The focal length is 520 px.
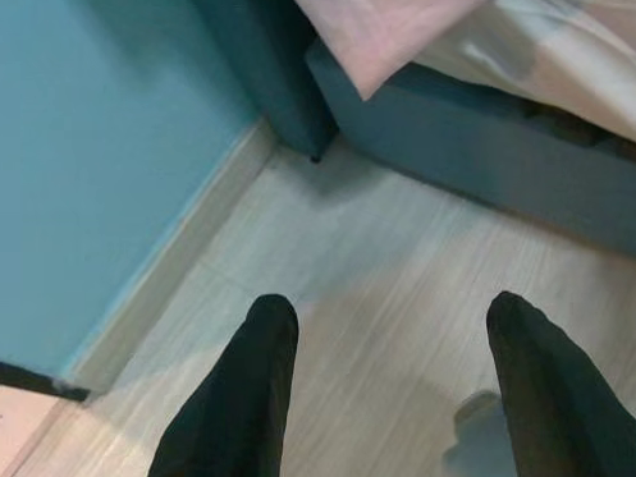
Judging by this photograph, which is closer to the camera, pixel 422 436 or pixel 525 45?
pixel 525 45

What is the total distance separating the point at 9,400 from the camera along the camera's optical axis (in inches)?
28.84

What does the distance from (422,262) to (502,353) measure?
551 millimetres

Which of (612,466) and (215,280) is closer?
(612,466)

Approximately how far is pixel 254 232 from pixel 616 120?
0.485 m

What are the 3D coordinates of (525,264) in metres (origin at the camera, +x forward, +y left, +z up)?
(0.595, -0.239, -0.029)

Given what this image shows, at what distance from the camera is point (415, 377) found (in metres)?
0.583

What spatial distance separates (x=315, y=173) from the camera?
29.30 inches

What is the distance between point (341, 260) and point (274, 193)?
0.493 ft

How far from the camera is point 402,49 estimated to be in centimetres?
31.7

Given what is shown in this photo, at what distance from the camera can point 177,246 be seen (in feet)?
2.263

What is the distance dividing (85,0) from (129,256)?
0.290 metres

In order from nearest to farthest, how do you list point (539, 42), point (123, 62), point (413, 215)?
1. point (539, 42)
2. point (123, 62)
3. point (413, 215)

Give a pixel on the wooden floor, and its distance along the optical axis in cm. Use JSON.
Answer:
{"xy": [424, 256], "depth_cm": 63.9}

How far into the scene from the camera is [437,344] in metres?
0.590

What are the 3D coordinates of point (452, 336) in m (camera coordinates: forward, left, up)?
(0.588, -0.151, -0.111)

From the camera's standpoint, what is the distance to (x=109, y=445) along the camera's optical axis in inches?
25.94

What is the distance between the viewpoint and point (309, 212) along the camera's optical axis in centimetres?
71.9
